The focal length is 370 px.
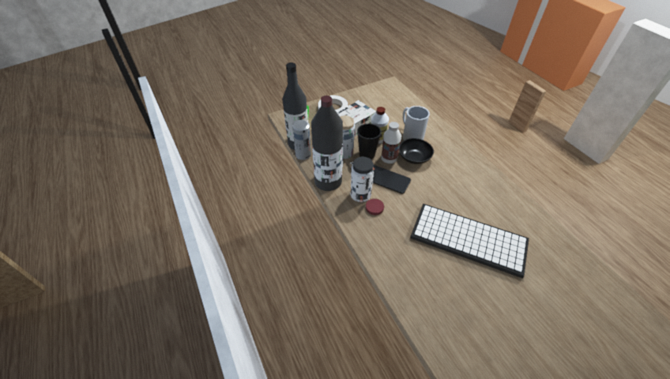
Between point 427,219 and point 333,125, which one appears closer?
point 333,125

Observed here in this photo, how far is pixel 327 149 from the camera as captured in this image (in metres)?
1.02

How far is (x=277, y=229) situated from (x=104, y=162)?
1.28 meters

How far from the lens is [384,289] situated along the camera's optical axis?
0.94 meters

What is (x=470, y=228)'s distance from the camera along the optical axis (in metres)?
1.04

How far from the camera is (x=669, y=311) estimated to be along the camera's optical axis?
5.619 feet

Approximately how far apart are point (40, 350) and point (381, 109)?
1.76m

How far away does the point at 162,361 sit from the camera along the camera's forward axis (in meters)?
1.57

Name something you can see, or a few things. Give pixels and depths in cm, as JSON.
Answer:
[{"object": "phone", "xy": [390, 179], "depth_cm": 117.5}, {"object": "cap", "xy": [374, 207], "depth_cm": 109.5}, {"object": "bottle", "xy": [327, 146], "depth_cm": 101.4}, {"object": "keyboard", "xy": [472, 240], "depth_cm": 101.2}]

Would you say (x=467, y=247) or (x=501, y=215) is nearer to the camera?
(x=467, y=247)

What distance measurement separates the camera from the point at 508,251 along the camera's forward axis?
38.92 inches

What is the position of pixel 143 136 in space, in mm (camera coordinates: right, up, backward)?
(-1315, 361, -2538)

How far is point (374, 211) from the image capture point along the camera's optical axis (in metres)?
1.08

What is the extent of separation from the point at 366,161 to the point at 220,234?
4.041 ft

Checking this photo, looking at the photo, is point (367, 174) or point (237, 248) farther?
point (237, 248)

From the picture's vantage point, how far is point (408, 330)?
34.13 inches

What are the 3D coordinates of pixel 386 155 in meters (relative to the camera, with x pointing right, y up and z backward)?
(0.170, 0.113, -1.212)

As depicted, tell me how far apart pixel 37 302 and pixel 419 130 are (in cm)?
191.0
